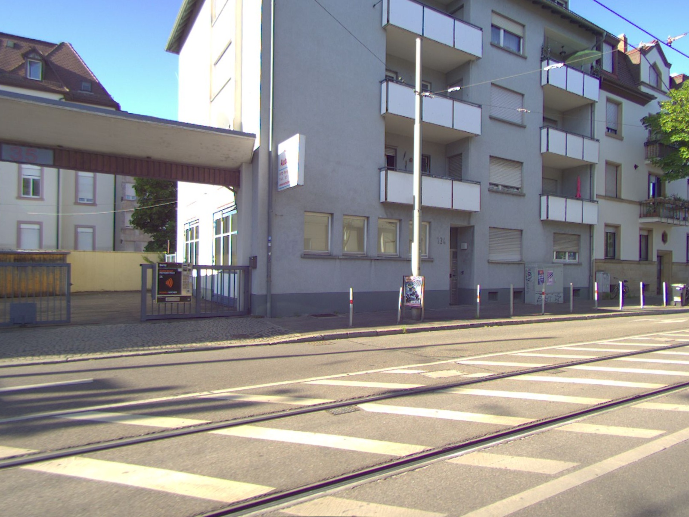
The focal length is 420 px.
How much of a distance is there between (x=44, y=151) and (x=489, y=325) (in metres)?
12.2

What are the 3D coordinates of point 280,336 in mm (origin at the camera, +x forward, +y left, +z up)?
(9386, 1425, -1668)

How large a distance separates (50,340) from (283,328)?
4.76 meters

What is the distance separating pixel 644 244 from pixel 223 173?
2412 centimetres

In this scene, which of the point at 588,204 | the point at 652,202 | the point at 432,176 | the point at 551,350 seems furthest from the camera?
the point at 652,202

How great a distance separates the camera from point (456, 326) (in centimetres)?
1178

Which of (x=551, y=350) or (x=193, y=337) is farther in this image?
(x=193, y=337)

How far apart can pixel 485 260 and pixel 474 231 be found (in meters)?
1.31

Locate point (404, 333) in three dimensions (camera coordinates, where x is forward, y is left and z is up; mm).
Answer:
(10210, -1415, -1731)

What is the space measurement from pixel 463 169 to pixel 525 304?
554 cm

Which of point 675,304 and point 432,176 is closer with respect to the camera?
point 432,176

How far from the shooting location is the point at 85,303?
1446 cm

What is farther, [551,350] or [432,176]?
[432,176]

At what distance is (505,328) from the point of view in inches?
448

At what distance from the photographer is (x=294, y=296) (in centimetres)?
1269

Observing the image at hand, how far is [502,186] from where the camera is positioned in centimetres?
1821

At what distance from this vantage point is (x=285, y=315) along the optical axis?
484 inches

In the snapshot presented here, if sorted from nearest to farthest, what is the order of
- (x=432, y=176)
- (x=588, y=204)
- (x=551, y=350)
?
1. (x=551, y=350)
2. (x=432, y=176)
3. (x=588, y=204)

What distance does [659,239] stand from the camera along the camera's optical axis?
25.6 metres

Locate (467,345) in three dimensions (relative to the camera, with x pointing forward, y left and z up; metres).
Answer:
(8.39, -2.40, -1.64)

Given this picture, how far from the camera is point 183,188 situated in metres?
20.1

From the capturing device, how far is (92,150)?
34.4 ft

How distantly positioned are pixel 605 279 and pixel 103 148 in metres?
22.7
